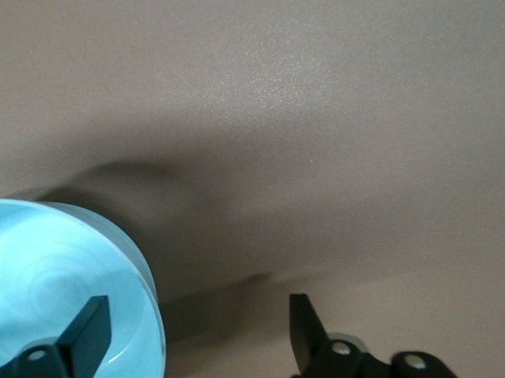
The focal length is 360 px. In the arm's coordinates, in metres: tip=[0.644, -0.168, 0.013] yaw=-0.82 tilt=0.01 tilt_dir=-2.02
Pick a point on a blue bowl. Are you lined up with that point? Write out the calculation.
Blue bowl: at (17, 305)
Where the gripper would land: (202, 287)
Gap right in the image ≈ -0.095 m
Gap up in the image ≈ -0.008 m
Image right, in the arm's axes = (cos(yaw), sin(yaw)) = (cos(-0.82), sin(-0.82)) = (0.682, -0.731)
Image up, in the arm's axes = (-sin(yaw), cos(yaw)) = (0.731, 0.682)
Move = gap right × image right + gap up × image up = -0.095 × (0.682, -0.731) + (-0.008) × (0.731, 0.682) = (-0.071, 0.064) m
New position = tip + move = (0.644, -0.168) + (-0.071, 0.064) = (0.573, -0.104) m
Distance to move = √((-0.071)² + 0.064²) = 0.096 m
Lined up (within 0.02 m)? 0.096 ≥ 0.02, so no
